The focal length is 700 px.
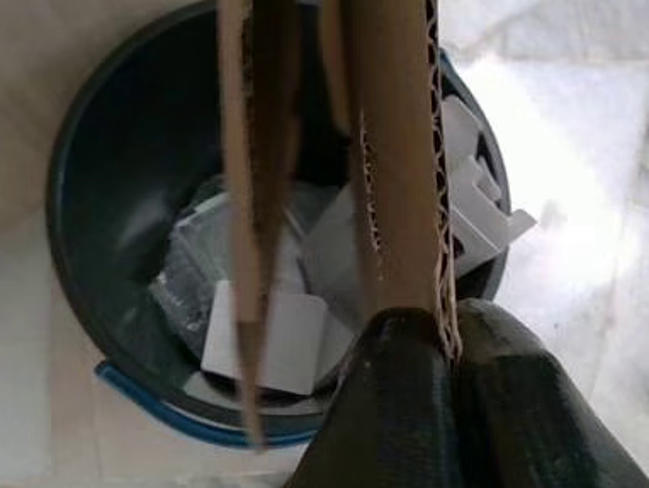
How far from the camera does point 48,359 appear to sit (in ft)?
2.19

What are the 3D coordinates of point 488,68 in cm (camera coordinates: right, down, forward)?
(18.7, -19.8, 78.6)

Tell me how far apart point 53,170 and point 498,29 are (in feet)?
1.84

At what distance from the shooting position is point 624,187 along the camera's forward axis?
769 mm

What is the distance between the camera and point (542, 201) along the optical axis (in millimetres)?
753

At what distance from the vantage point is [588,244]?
74.6 centimetres

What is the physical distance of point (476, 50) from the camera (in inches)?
31.11

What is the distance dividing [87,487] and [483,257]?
0.43 metres

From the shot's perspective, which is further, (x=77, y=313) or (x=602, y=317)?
(x=602, y=317)

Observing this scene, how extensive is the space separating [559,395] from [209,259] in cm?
58.7

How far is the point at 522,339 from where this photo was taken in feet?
0.25

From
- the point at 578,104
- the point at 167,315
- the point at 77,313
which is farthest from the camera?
the point at 578,104

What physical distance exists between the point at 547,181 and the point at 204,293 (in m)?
0.40

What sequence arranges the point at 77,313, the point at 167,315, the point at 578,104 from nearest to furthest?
the point at 77,313, the point at 167,315, the point at 578,104

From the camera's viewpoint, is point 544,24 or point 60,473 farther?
point 544,24

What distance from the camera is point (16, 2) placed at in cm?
45.7

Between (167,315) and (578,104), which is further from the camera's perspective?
(578,104)

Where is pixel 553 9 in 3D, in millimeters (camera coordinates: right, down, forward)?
(270, -276, 812)

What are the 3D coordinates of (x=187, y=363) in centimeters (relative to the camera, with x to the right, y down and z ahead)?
(-12.0, 10.5, 62.2)

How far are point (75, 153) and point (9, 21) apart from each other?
0.10 m

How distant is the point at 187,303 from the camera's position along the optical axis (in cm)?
62.4

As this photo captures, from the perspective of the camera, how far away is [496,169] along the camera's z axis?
44.1cm

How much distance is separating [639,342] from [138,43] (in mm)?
579
